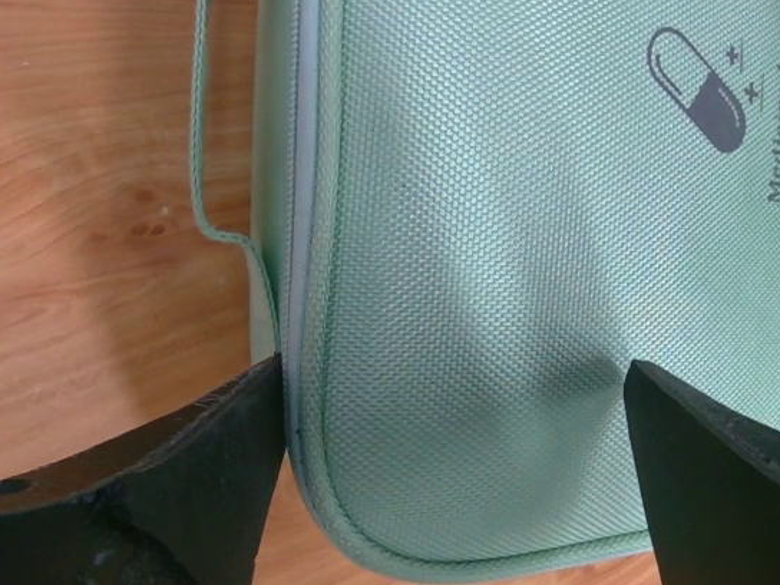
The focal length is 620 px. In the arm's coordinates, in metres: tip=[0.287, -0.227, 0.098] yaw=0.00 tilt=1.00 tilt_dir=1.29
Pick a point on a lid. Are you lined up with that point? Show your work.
Lid: at (535, 208)
Spot straight below the gripper: (460, 373)
Gap right in the image ≈ 0.011 m
Gap up in the image ≈ 0.038 m
Image right, in the arm's axes = (cos(yaw), sin(yaw)) = (cos(0.00), sin(0.00)) = (1.000, 0.000)
Image up, in the arm's axes = (-sin(yaw), cos(yaw)) = (0.000, 1.000)
Move = gap right · image right + gap up · image up = 0.011 · (1.000, 0.000) + 0.038 · (0.000, 1.000) = (0.011, 0.038) m
Target = tip + move = (0.287, -0.227) + (0.011, 0.038) = (0.298, -0.189) m
Length of the move = √(0.011² + 0.038²) = 0.040 m
Lined up (within 0.02 m)? 0.040 ≥ 0.02, so no
